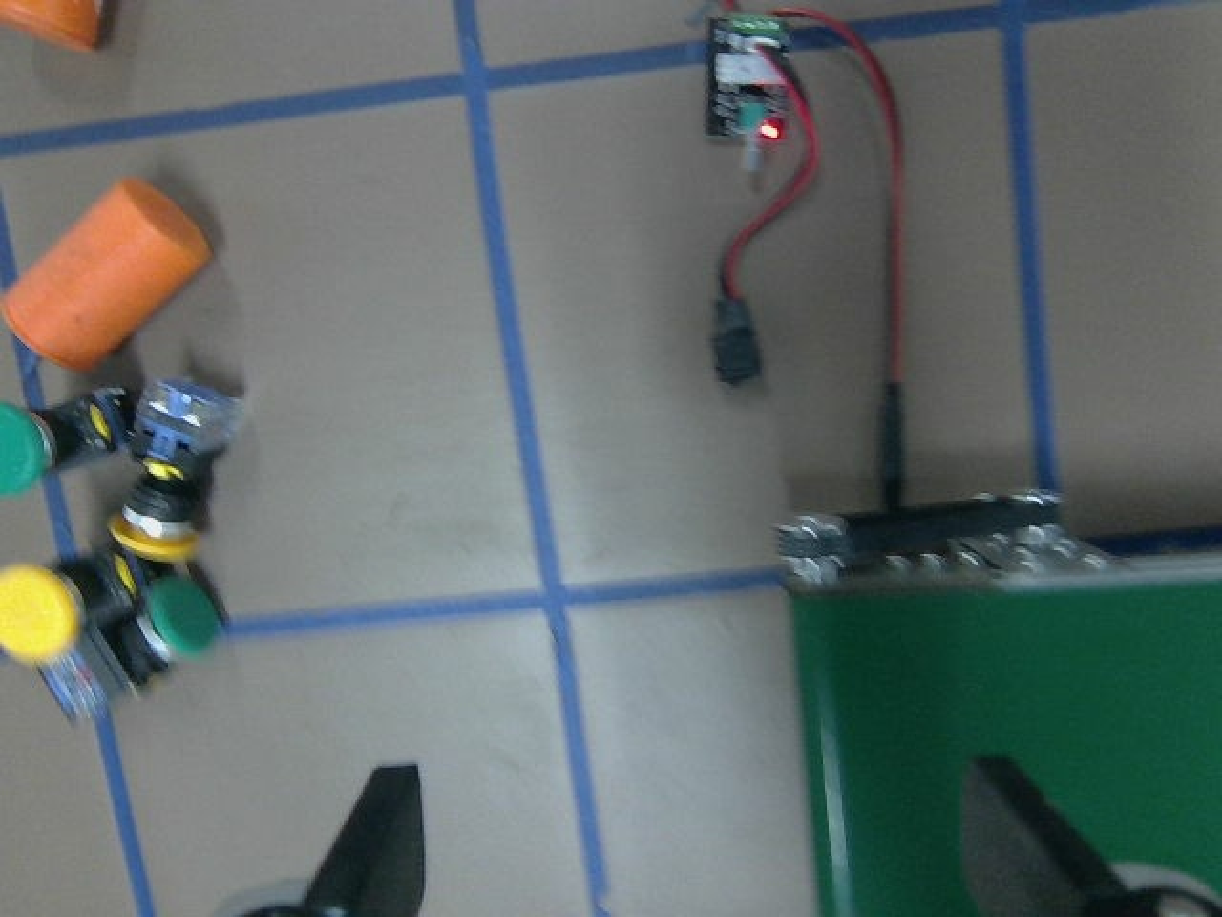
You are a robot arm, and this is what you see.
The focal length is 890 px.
Prompt: Suppose the arm on whichever side of the frame is closer handles the green button at (x=184, y=616). Is that the right-side arm?
Response: no

Prompt: When adding a border on one side to centre the orange cylinder at (x=134, y=249), which side is left without a border, right or left?
Response: right

Prompt: For someone looking through this camera's viewfinder, is the green button at (x=184, y=616) on their right or left?
Response: left

